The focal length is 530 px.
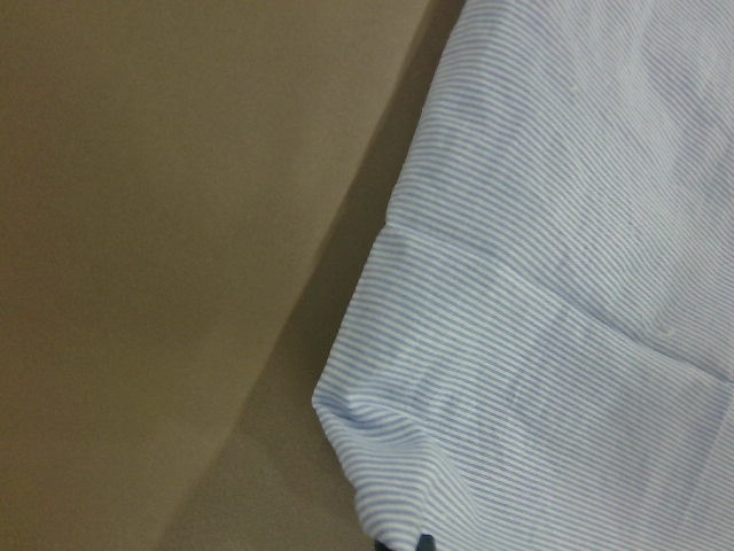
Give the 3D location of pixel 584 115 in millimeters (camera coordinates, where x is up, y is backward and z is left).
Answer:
(67, -218, -89)

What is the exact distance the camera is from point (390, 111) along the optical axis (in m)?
0.195

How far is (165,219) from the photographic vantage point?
0.165 m

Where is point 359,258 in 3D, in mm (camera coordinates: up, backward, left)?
(7, -192, 3)

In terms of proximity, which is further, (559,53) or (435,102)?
(559,53)

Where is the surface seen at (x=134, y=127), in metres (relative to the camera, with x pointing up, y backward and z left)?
(0.045, -0.160, 0.070)

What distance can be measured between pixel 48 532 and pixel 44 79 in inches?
5.13

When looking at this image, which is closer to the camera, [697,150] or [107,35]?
[107,35]

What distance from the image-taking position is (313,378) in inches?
7.36

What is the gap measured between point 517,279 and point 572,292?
0.105 ft

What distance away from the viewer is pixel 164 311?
0.544 feet

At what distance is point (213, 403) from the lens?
0.173m

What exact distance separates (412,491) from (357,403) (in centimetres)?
3.6

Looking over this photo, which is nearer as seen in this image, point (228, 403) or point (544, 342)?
point (228, 403)

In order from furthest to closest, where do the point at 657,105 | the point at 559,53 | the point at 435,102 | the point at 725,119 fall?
1. the point at 725,119
2. the point at 657,105
3. the point at 559,53
4. the point at 435,102

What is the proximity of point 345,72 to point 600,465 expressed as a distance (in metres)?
0.196

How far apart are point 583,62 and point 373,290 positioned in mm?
132

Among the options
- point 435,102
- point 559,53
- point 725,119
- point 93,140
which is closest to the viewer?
point 93,140

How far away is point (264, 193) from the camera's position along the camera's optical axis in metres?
0.177

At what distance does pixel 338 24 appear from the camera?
18.4 centimetres

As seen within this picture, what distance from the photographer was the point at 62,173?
6.01 inches

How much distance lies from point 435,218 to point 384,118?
0.042 metres

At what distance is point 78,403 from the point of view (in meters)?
0.157
